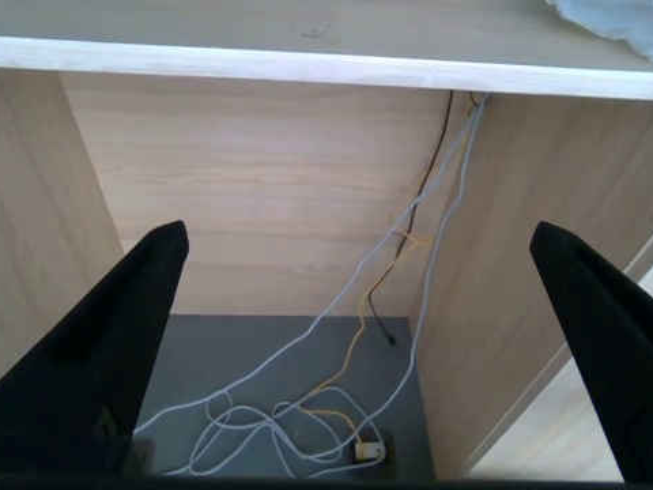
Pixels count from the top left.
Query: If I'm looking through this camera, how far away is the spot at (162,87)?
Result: 80.5 centimeters
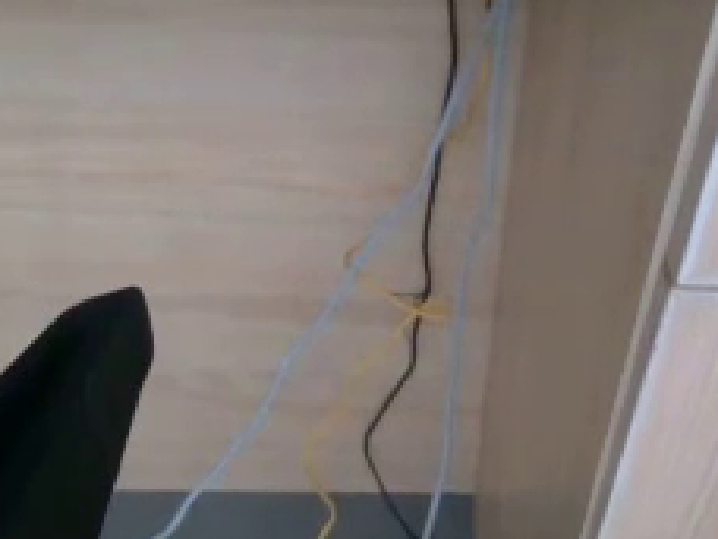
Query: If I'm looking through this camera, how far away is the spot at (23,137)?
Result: 96.5 centimeters
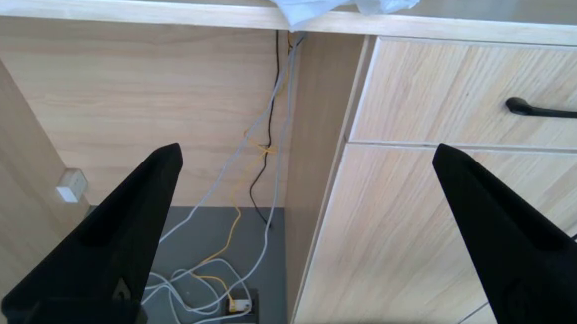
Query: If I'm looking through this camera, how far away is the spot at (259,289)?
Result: 108.3 centimeters
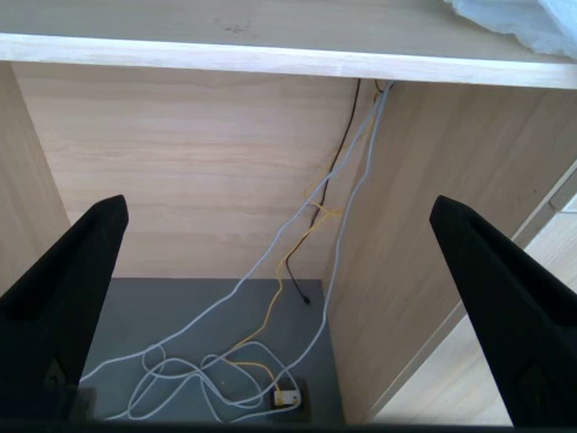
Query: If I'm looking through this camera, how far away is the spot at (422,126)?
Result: 70.4 centimeters
